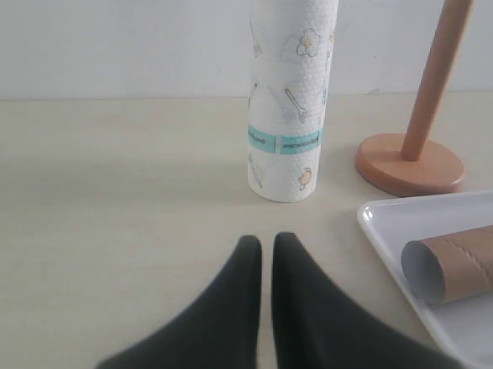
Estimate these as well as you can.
Query: lateral offset of the tray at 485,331 from the gripper fingers? Give it in cm.
Result: 16.5 cm to the right, roughly.
Query: how far to the paper towel roll at 291,21 from gripper tips in each direction
Give it in cm.
Result: Travel 1.9 cm to the right, 6.9 cm up and 26.8 cm forward.
Query: Is the brown tube sitting left or right of the fingertips?
Result: It's right for the brown tube.
